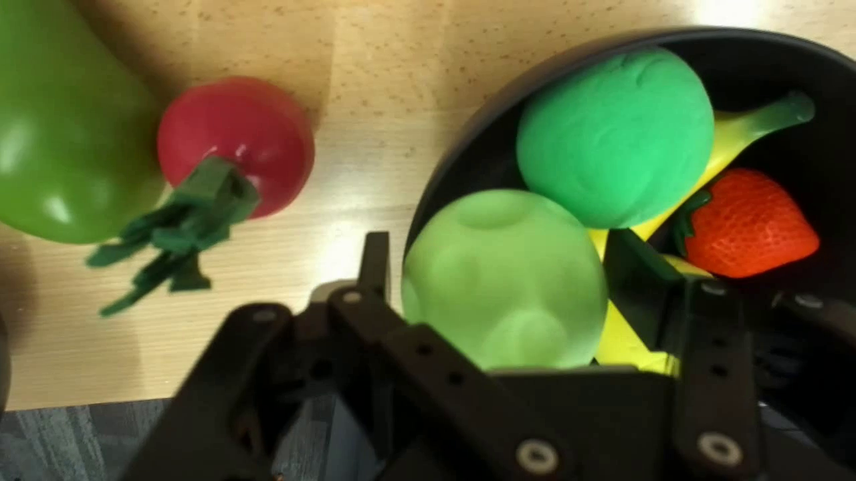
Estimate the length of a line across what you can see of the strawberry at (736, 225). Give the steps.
Real size: about 4.2 cm
Opposite edges: (705, 187), (772, 269)
Size in pixels = sqrt((772 - 705)^2 + (269 - 187)^2) = 106 px
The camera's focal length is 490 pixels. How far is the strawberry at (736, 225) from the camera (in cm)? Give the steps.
Distance from the camera = focal length * real size / size in pixels = 490 * 4.2 / 106 = 19.4 cm
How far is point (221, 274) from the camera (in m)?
0.25
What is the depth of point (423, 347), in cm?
9.0
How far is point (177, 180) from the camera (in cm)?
16.1
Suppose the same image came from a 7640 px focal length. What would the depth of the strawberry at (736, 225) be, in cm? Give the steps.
Distance from the camera = focal length * real size / size in pixels = 7640 * 4.2 / 106 = 302.7 cm
